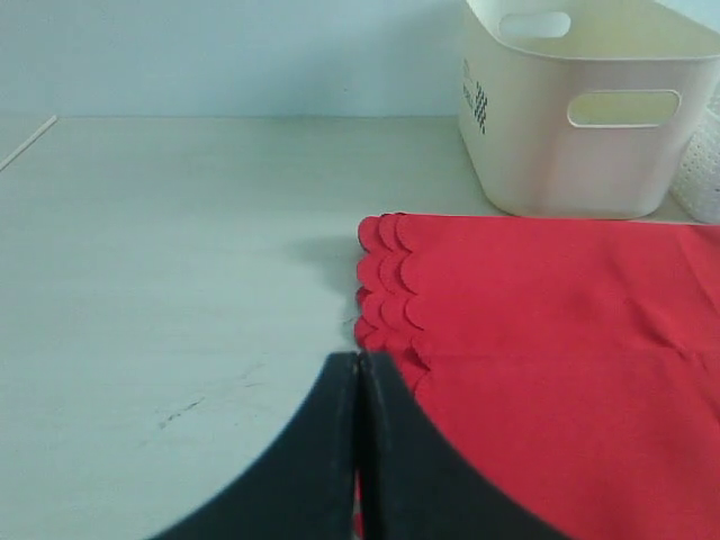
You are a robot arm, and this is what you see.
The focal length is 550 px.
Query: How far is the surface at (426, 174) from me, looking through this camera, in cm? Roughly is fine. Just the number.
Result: 55
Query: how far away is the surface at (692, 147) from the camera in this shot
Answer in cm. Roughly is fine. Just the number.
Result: 47
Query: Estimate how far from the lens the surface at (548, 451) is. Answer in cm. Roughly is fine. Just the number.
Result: 29
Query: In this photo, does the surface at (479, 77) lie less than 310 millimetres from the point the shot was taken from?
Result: No
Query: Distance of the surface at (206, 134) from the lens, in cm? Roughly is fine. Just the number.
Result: 63
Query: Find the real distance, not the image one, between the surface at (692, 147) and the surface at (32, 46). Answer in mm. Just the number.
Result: 674
